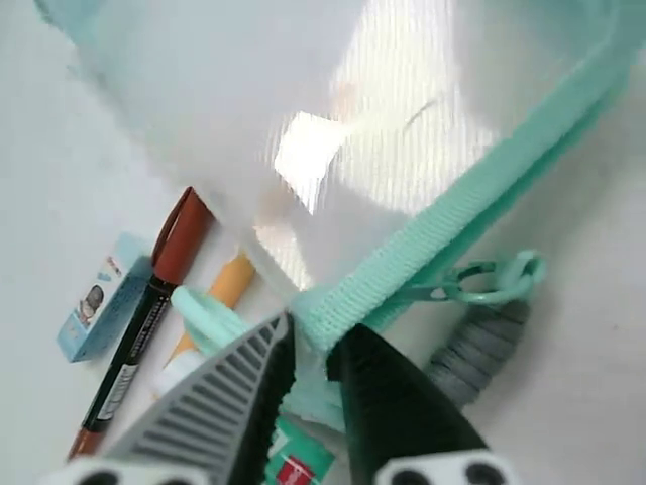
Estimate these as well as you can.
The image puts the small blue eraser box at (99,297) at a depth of 8.0in.
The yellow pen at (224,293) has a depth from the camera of 7.2in.
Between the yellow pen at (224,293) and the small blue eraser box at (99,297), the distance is 2.5in.
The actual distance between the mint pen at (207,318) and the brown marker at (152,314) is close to 2.4in.
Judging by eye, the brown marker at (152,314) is 7.9in from the camera.
